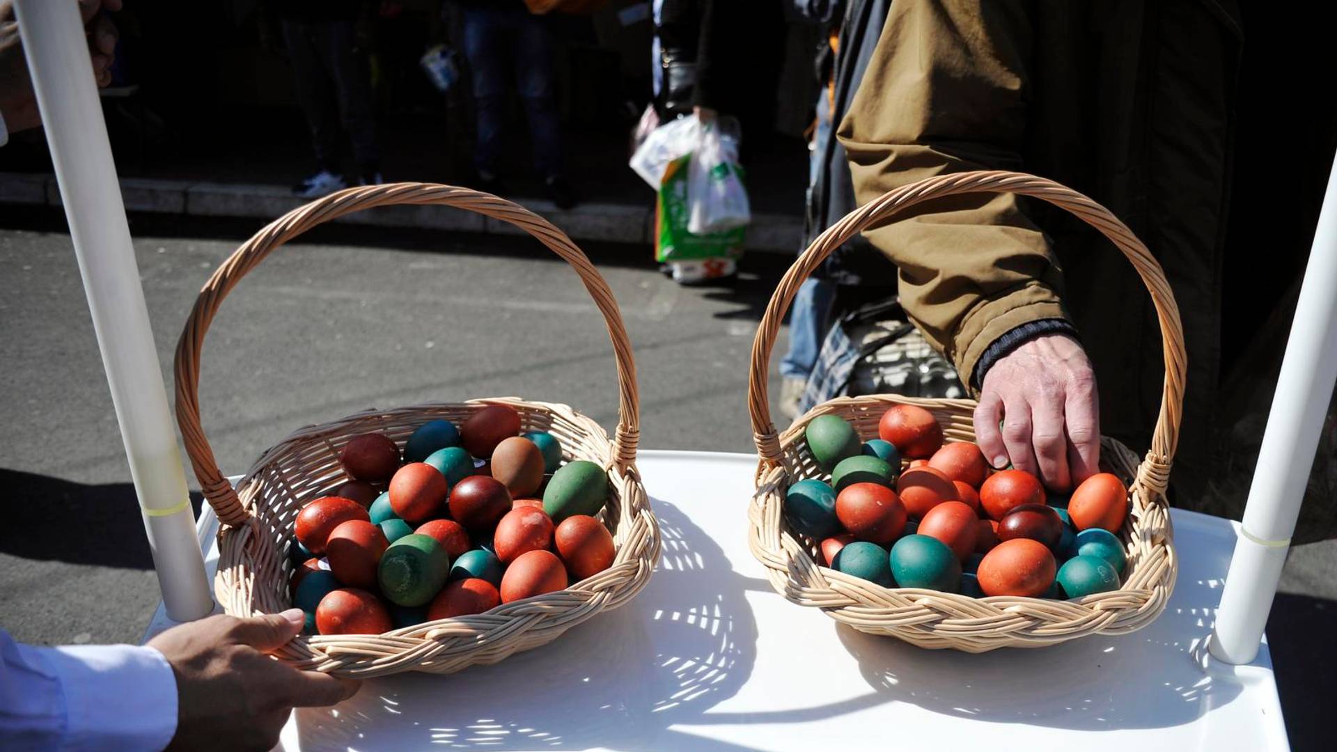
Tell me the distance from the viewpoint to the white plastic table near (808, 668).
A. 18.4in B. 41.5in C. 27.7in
B.
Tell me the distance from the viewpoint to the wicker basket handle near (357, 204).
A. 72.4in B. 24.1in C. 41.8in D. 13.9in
C.
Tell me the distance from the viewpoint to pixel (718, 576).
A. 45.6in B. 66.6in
A.
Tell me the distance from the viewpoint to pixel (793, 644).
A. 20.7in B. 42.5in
B.
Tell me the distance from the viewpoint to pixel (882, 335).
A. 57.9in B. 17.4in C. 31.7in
A.
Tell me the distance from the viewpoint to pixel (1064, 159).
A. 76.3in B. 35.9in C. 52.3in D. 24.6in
C.
